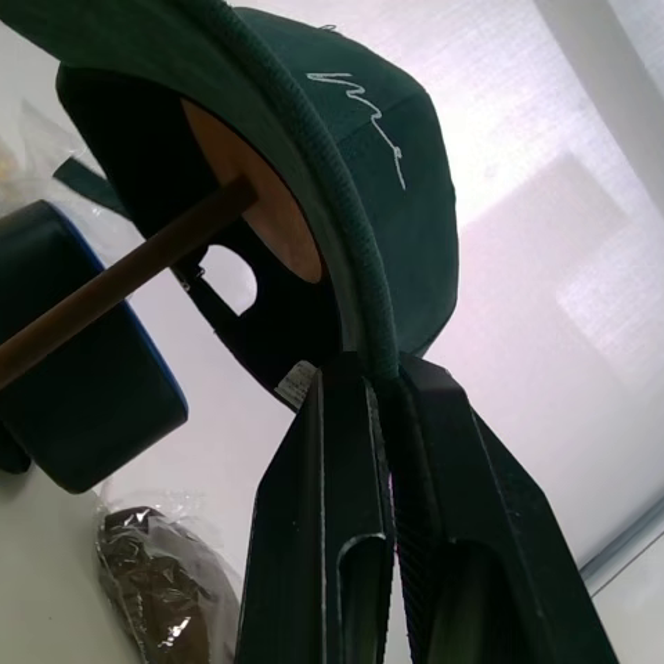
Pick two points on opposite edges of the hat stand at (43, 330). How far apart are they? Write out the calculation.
Actual size ≈ 1.2 cm
Edge pixels: (35, 319), (56, 348)
Apparent size = sqrt((56 - 35)^2 + (348 - 319)^2) = 36 px
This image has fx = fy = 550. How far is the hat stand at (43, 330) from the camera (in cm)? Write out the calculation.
Depth = focal length * actual size / apparent size = 550 * 1.2 / 36 = 18.3 cm
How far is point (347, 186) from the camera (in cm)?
8.0
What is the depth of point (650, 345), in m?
0.76
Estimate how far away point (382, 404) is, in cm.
8.7
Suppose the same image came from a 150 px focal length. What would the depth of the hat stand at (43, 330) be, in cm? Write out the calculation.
Depth = focal length * actual size / apparent size = 150 * 1.2 / 36 = 5.0 cm
